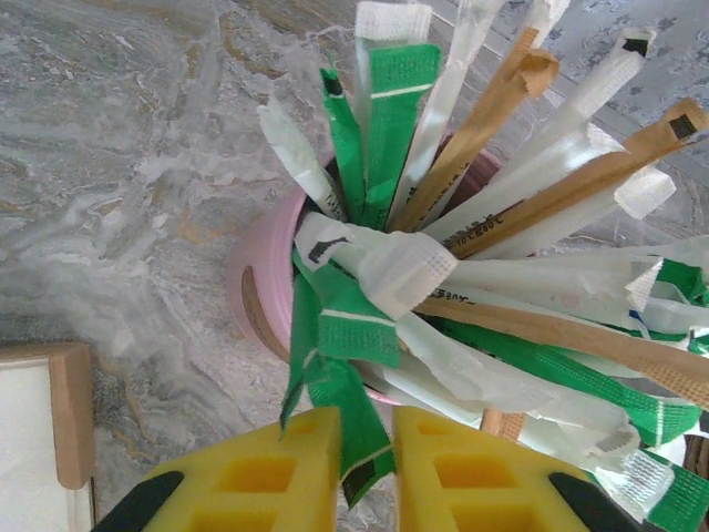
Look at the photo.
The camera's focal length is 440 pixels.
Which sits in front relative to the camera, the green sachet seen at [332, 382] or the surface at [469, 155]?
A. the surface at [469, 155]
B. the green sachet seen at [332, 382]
B. the green sachet seen at [332, 382]
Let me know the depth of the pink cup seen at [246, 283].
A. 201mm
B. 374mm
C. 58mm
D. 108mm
A. 201mm
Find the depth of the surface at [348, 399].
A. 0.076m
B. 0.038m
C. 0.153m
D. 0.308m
A. 0.076m
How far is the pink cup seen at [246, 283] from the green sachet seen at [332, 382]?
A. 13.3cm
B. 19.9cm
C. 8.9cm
A. 13.3cm
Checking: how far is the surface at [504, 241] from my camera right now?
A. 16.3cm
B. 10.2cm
A. 16.3cm
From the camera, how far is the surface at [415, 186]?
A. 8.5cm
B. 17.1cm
B. 17.1cm
